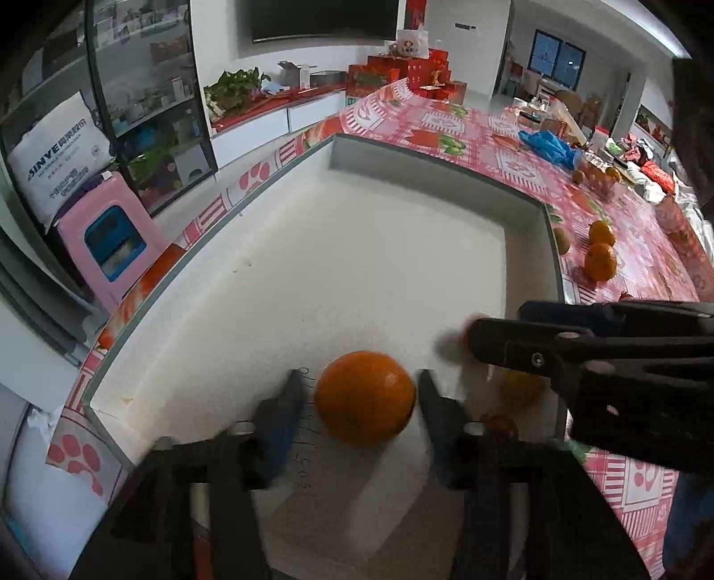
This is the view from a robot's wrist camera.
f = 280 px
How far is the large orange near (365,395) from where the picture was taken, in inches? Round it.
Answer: The large orange near (365,395) sits about 4 inches away.
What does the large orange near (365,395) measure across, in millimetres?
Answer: It measures about 40 millimetres.
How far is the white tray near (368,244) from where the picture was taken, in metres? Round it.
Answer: Roughly 0.19 metres from the viewpoint.
